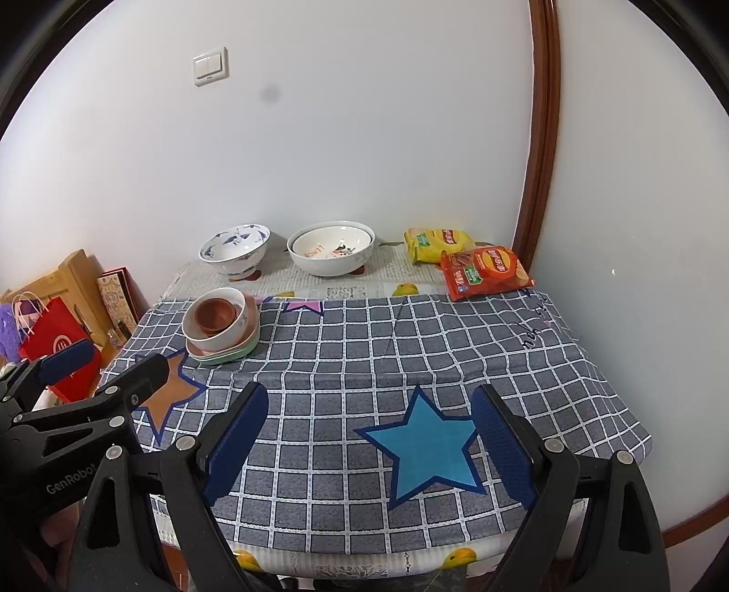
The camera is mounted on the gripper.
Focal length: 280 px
[request] which one is more distant the surface at 459,511 or the surface at 565,167
Options: the surface at 565,167 | the surface at 459,511
[reply] the surface at 565,167
[request] Need to know if the surface at 249,373 is further from the camera than the surface at 242,261.
Options: Yes | No
[reply] No
[request] What depth does the camera see the surface at 284,167 at?
Options: 59.3 centimetres | 31.7 centimetres | 17.0 centimetres | 9.1 centimetres
[reply] 59.3 centimetres
